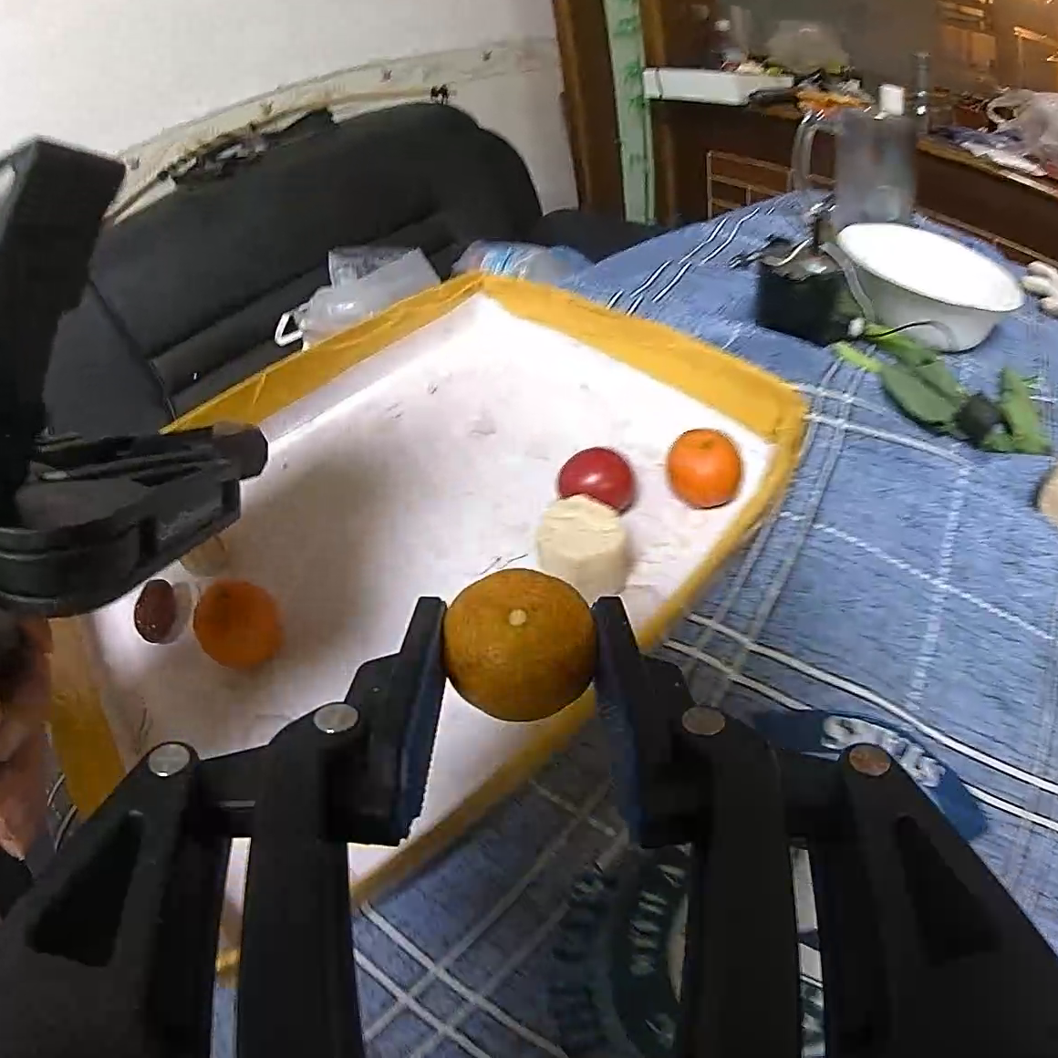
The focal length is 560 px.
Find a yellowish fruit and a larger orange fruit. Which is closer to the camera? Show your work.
Yellowish fruit: pixel (519, 644), depth ~ 9.8 cm
Larger orange fruit: pixel (706, 467), depth ~ 22.3 cm
Compare the depths: 9.8 < 22.3
Closer to the camera: yellowish fruit
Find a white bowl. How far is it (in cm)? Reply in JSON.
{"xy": [914, 274], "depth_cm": 33.8}
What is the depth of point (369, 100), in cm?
101.0
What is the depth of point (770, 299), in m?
0.318
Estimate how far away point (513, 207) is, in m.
1.115
